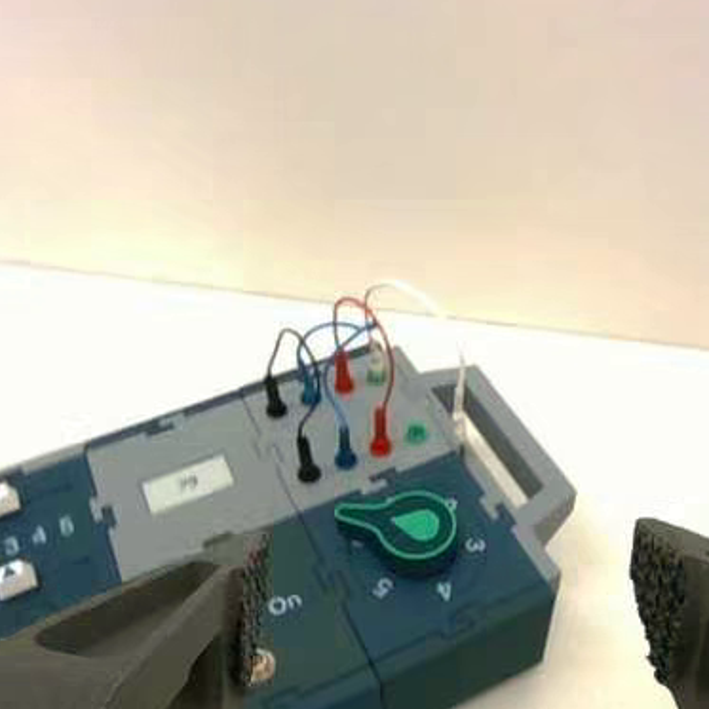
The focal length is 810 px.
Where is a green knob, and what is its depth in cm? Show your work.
Position in the image: (402, 525)
Endpoints: (364, 543), (457, 526)
Size in pixels = sqrt((457 - 364)^2 + (543 - 526)^2) = 95 px
Actual size ≈ 4.9 cm
Distance = focal length * actual size / size in pixels = 810 * 4.9 / 95 = 41.8 cm
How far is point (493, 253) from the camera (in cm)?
62.9
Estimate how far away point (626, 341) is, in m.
0.659
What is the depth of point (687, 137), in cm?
53.1
